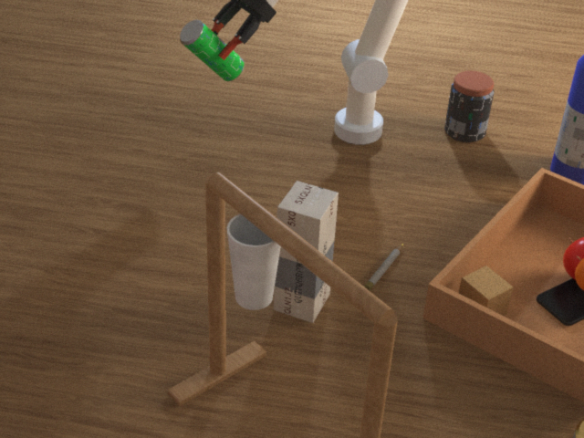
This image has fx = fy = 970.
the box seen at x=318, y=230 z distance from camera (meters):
1.4
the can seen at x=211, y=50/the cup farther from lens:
can
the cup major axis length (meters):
0.1
